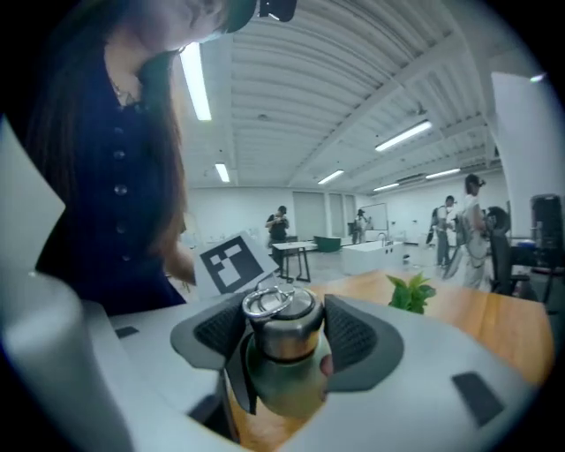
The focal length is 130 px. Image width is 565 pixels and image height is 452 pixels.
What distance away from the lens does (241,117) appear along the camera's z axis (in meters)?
1.86

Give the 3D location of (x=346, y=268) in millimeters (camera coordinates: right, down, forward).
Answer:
(1564, 1003, 3048)

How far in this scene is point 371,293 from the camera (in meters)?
0.54

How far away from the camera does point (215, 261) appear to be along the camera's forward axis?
128 mm

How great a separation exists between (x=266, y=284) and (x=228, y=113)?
243.6 centimetres

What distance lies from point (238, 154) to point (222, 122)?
1.12 metres

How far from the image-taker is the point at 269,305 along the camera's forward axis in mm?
92

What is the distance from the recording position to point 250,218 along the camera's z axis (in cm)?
483.8

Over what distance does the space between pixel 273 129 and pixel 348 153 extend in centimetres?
210.5

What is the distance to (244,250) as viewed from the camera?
5.70 inches

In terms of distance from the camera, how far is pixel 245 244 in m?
0.15

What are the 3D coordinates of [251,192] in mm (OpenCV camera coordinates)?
(-1223, -1383, 4875)

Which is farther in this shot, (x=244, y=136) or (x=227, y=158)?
(x=227, y=158)

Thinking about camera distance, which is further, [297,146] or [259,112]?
[297,146]

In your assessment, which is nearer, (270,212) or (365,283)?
(365,283)

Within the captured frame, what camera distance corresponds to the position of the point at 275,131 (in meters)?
2.32

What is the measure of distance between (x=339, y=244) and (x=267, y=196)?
3.53 metres
